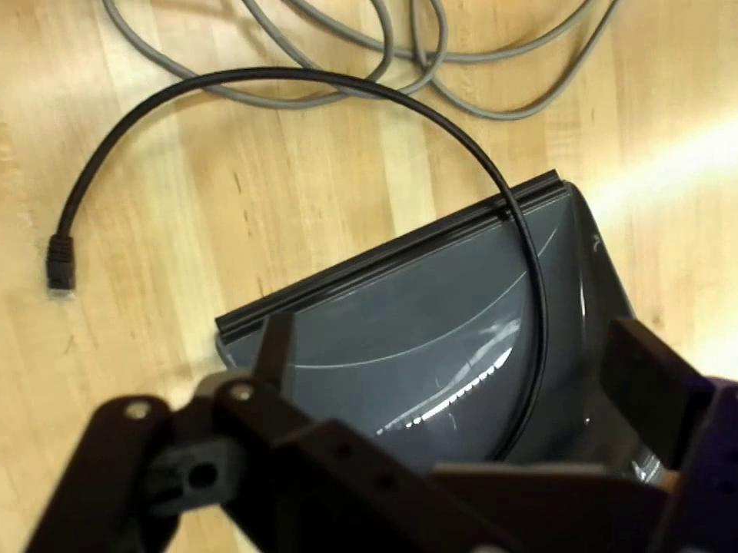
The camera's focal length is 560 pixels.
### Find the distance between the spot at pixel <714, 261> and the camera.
16.1 inches

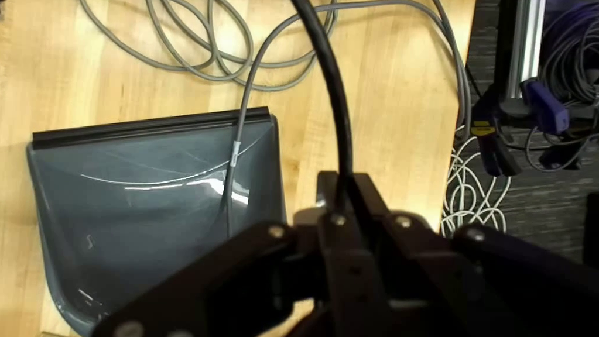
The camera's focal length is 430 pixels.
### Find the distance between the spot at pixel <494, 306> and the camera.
3.5 inches

